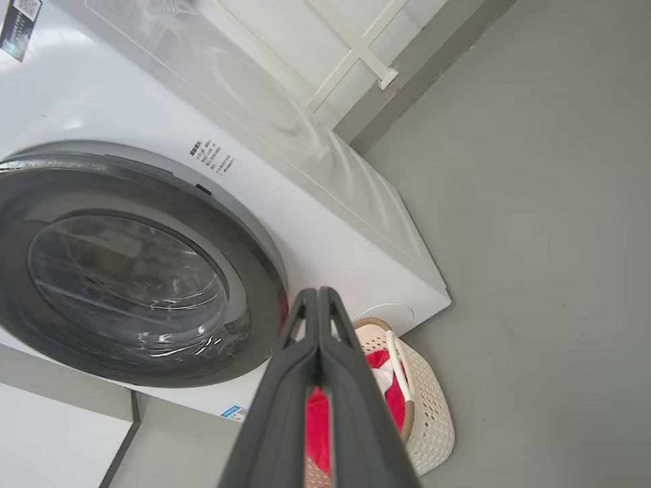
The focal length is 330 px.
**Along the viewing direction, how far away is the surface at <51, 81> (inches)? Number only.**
12.3

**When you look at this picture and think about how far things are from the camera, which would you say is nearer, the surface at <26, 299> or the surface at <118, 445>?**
surface at <26, 299>

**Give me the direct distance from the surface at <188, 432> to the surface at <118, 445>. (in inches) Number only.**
28.1

